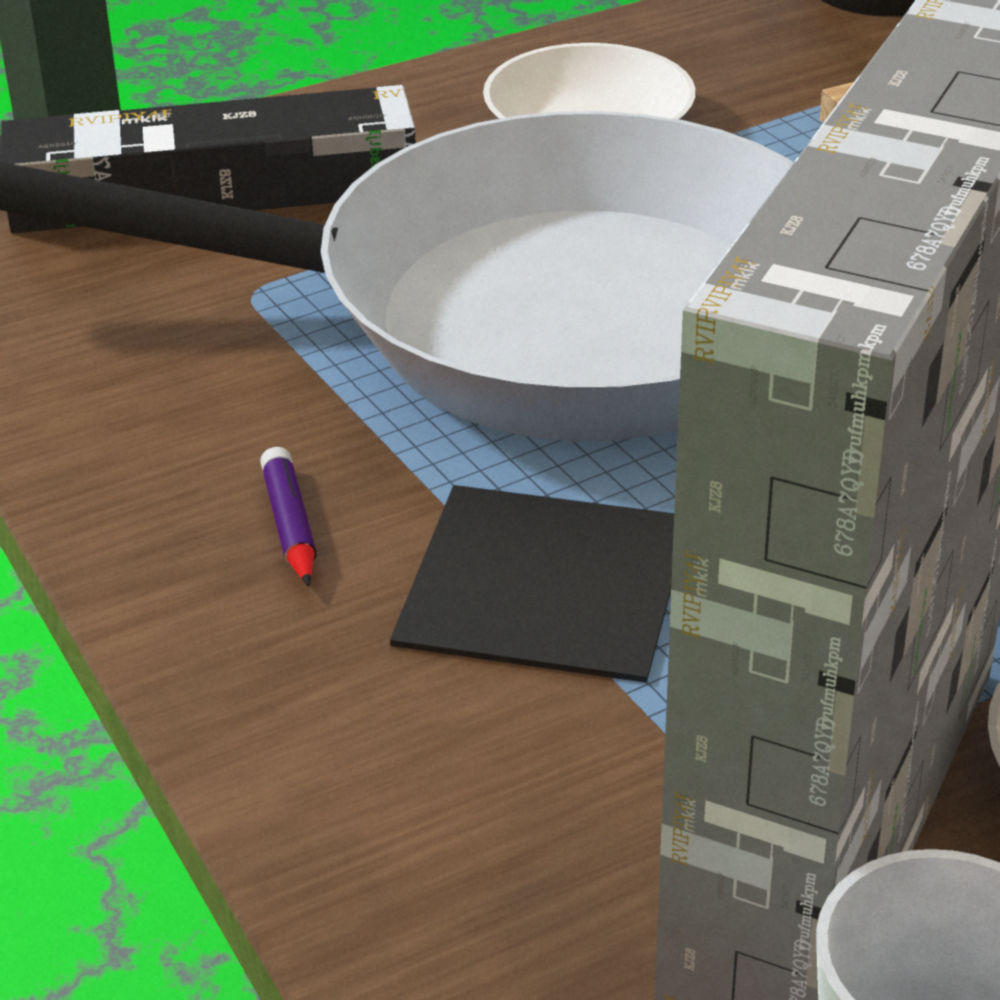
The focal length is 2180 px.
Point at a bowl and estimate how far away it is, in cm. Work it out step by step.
Pixel: (589, 82)
Edge pixels: (487, 80), (692, 81)
Apparent size = √((692 - 487)² + (81 - 80)²) = 205 px
Real size ≈ 10.9 cm
Distance = focal length · real size / apparent size = 2180 · 10.9 / 205 = 115.9 cm
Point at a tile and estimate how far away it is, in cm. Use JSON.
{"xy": [542, 584], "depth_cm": 85.7}
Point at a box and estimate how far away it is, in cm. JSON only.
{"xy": [220, 147], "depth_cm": 107.3}
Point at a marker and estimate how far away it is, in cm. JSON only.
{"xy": [289, 511], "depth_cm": 88.2}
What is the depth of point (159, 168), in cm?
107.5
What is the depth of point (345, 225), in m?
1.008
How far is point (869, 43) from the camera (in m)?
1.234
